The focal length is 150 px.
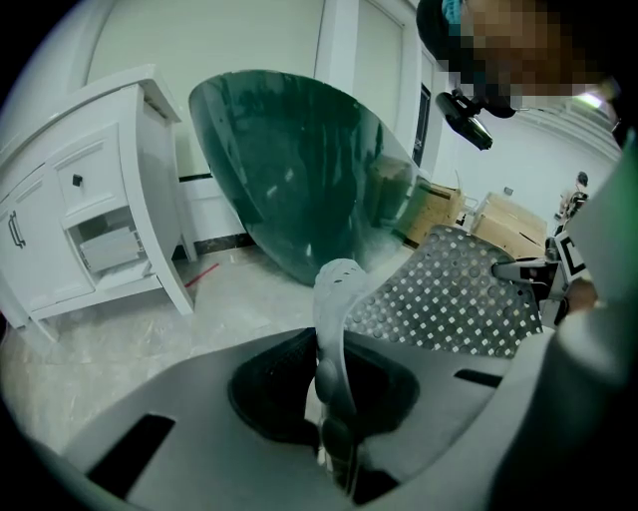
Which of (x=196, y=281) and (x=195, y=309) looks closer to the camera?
(x=195, y=309)

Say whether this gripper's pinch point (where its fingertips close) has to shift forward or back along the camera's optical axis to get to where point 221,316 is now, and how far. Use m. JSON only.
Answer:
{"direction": "forward", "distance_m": 0.249}

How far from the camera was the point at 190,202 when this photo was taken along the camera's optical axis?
23.15 inches

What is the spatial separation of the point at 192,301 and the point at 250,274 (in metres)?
0.21

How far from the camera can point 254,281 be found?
0.48 m

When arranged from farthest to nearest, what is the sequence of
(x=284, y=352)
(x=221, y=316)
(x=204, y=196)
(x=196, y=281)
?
(x=204, y=196)
(x=196, y=281)
(x=221, y=316)
(x=284, y=352)

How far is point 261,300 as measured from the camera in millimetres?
422

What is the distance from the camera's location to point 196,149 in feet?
1.62

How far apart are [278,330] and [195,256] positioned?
21.15 inches

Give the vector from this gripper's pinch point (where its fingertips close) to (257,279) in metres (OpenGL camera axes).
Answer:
(-0.218, -0.033, -0.383)

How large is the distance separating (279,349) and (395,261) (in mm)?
676

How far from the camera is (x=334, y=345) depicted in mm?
86

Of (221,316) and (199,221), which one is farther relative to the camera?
(199,221)

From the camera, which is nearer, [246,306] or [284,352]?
[284,352]

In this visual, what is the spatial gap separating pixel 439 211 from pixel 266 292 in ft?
3.89

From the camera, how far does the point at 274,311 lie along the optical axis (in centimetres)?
39.4

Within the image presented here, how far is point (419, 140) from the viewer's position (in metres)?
1.68

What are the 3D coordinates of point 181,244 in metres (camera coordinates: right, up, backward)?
(-0.629, 0.049, -0.552)

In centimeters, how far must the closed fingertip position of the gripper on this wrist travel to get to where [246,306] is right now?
37.3

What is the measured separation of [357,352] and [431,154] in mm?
2869

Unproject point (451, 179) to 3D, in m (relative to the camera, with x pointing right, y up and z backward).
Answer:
(2.528, 1.449, -2.161)

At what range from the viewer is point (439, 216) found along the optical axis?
2.940ft

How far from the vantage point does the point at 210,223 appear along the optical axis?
675 mm

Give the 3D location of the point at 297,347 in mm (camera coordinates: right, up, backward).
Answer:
(-13, -55, -80)

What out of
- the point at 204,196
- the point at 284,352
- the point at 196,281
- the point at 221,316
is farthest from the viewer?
the point at 204,196

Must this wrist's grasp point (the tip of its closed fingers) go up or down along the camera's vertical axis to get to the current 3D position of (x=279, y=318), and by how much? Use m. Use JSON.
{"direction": "down", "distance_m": 0.117}

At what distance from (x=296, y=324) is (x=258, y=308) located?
0.12m
